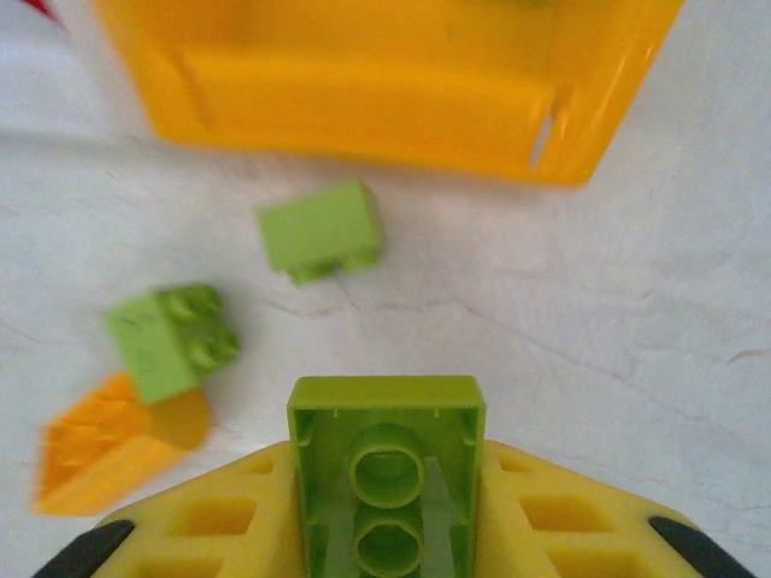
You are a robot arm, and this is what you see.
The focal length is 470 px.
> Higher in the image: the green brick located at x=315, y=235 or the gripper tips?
the green brick located at x=315, y=235
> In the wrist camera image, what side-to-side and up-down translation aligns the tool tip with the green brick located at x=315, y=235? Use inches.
1 left, 1 up
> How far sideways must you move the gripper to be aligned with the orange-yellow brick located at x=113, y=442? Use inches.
3 left
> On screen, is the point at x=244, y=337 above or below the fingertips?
above
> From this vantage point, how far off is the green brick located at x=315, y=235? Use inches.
5
